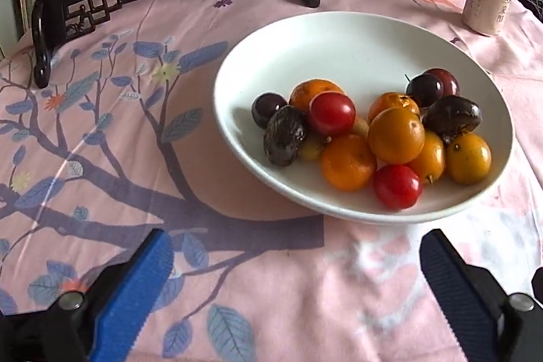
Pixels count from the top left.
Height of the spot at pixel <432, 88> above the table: 1.8 in
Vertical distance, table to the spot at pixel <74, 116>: 0.0 in
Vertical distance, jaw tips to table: 3.4 in
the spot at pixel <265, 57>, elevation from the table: 0.8 in
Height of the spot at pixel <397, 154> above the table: 1.9 in
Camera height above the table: 8.1 in
